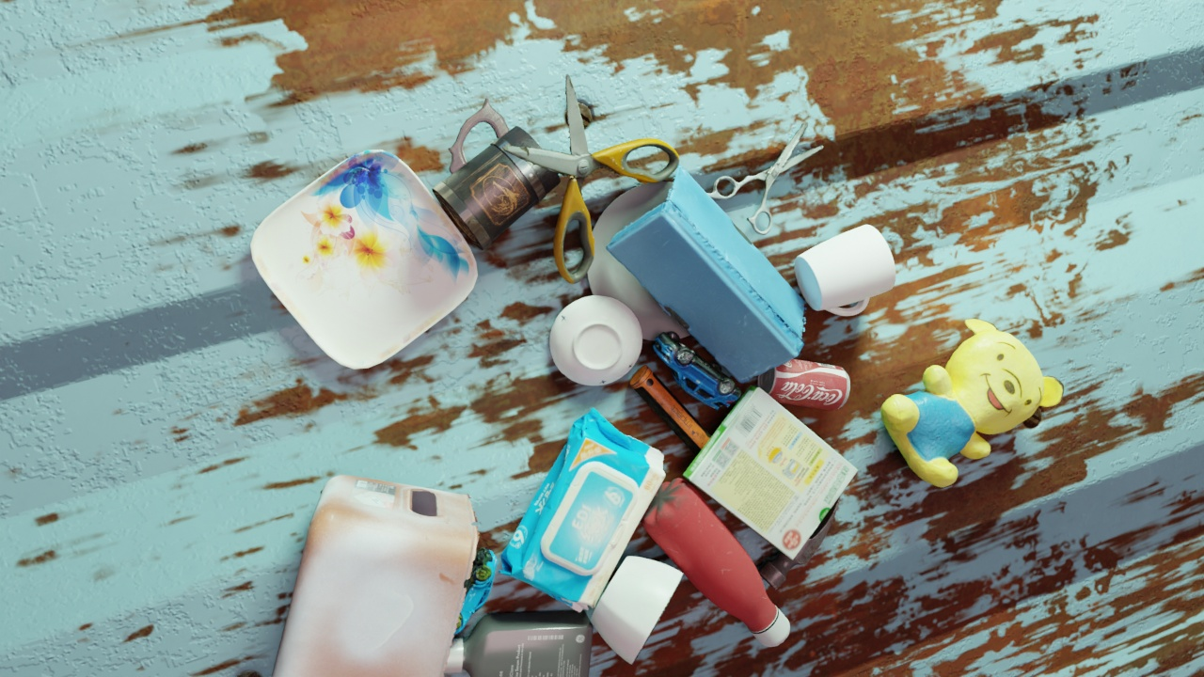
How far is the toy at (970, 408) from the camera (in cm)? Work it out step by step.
Edges: (907, 465), (1026, 347)
Physical size across the line of sight ≈ 20.4 cm
Size in the image = √((1026 − 907)² + (465 − 347)²) = 168 px
Focal length ≈ 860 px
Depth = focal length × physical size / size in the image = 860 × 20.4 / 168 = 104.4 cm
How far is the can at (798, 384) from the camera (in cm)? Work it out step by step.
Edges: (758, 377), (850, 390)
Physical size across the line of sight ≈ 10.9 cm
Size in the image = √((850 − 758)² + (390 − 377)²) = 93 px
Depth = focal length × physical size / size in the image = 860 × 10.9 / 93 = 100.8 cm
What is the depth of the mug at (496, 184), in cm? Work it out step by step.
Edges: (445, 211), (531, 135)
Physical size across the line of sight ≈ 11.7 cm
Size in the image = √((531 − 445)² + (211 − 135)²) = 115 px
Depth = focal length × physical size / size in the image = 860 × 11.7 / 115 = 87.5 cm
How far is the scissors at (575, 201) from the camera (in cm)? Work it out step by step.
Edges: (673, 146), (561, 277)
Physical size across the line of sight ≈ 17.7 cm
Size in the image = √((673 − 561)² + (277 − 146)²) = 172 px
Depth = focal length × physical size / size in the image = 860 × 17.7 / 172 = 88.5 cm
